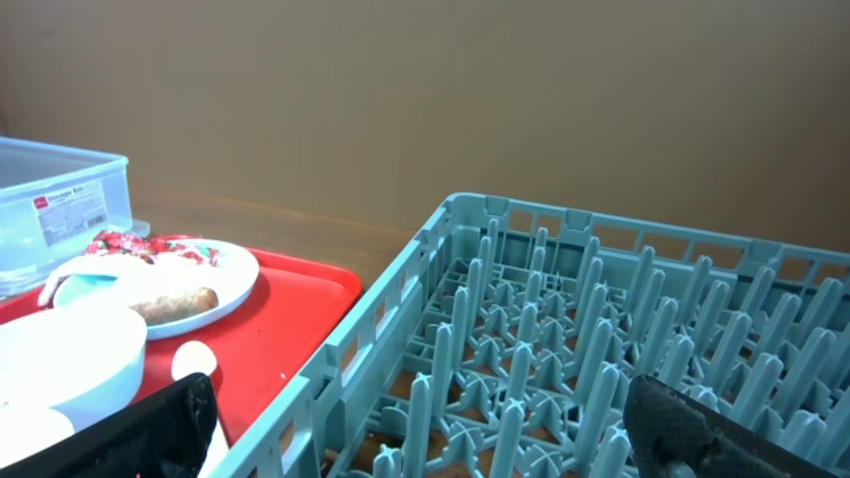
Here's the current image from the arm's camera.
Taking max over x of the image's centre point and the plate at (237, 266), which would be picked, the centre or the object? The centre
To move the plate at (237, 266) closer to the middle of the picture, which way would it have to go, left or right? Right
